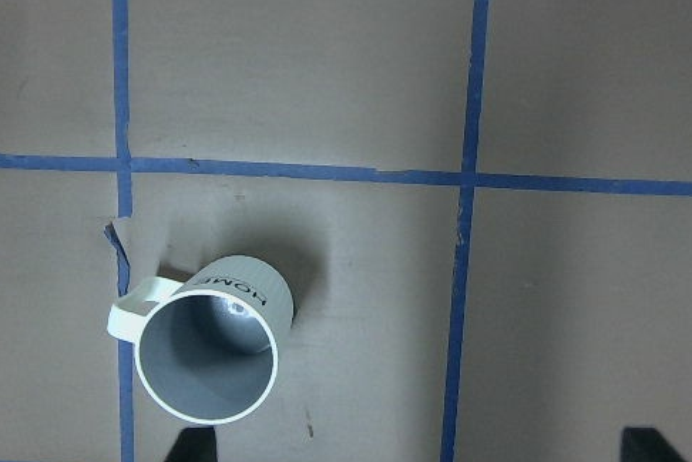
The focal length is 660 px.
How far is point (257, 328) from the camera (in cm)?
48.0
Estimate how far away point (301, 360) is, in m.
0.484
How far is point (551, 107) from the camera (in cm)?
44.9
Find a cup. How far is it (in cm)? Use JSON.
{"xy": [208, 332], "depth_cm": 47.8}
